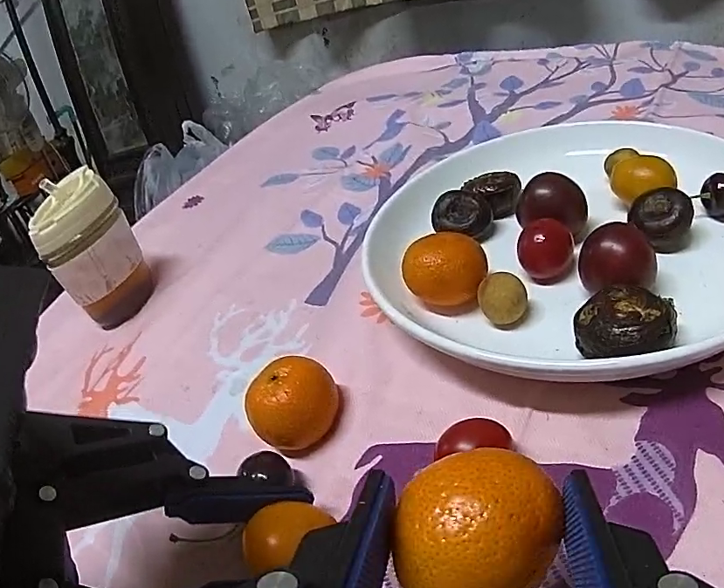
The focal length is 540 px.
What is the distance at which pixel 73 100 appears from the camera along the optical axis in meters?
1.724

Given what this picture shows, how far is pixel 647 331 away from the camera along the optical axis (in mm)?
190

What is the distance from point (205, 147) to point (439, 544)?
52.87 inches

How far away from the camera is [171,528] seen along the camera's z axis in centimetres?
23.9

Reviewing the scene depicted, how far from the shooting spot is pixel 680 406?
18.9 centimetres

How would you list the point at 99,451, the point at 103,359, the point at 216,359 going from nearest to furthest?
1. the point at 99,451
2. the point at 216,359
3. the point at 103,359

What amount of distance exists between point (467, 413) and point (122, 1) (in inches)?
64.30

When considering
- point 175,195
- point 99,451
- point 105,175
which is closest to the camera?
point 99,451

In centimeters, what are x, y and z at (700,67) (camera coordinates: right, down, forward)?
(34.5, -25.8, 45.8)

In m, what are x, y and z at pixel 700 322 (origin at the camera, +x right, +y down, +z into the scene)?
(0.156, 0.011, 0.214)

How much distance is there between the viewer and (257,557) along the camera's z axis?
180mm

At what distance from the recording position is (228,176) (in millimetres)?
596

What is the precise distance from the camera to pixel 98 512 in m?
0.168

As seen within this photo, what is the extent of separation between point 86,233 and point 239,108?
48.97 inches

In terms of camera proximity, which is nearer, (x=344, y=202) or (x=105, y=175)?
(x=344, y=202)

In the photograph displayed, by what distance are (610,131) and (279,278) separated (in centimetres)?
26.3

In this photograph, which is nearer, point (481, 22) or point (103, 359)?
point (103, 359)

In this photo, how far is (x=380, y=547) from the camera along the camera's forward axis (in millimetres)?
101

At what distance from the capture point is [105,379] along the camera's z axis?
37.0 centimetres

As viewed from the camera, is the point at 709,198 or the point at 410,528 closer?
the point at 410,528

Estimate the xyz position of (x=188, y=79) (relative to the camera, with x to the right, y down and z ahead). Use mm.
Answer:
(-598, -703, 1619)

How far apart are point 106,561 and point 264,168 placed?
434 mm

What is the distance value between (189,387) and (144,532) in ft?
0.332
